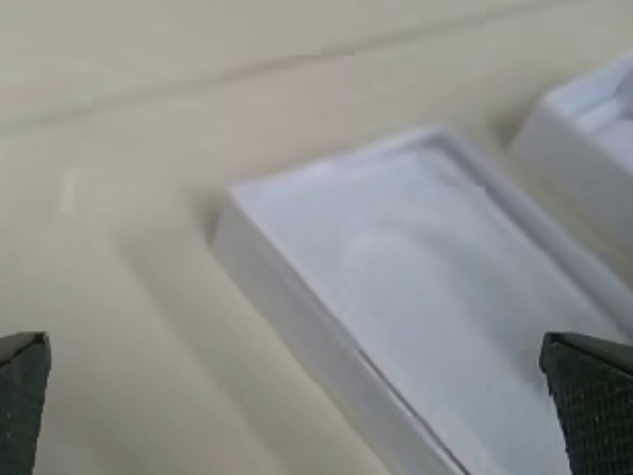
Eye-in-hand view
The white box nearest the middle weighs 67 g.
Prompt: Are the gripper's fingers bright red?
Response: No, they're dark.

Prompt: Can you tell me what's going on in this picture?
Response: A shallow white box sits at an angle on a cream-coloured surface, with part of another white box at the right edge. Two dark, textured gripper fingers poke in from the lower left and lower right. The image is rather blurry, and a faint line runs across the surface near the top.

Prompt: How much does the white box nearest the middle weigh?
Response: 67 g

Prompt: For this photo, is the spot at (470, 306) or pixel (560, 201) closer to the camera?
Response: spot at (470, 306)

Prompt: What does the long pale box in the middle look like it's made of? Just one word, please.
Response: Cardboard

Prompt: camera to pixel (619, 371) distance pls
Use cm. Digits only.
Response: 8.8

Prompt: Roughly how much farther back than pixel (35, 416) is pixel (396, 451)? Use cm. Digits only.
Response: 10.9

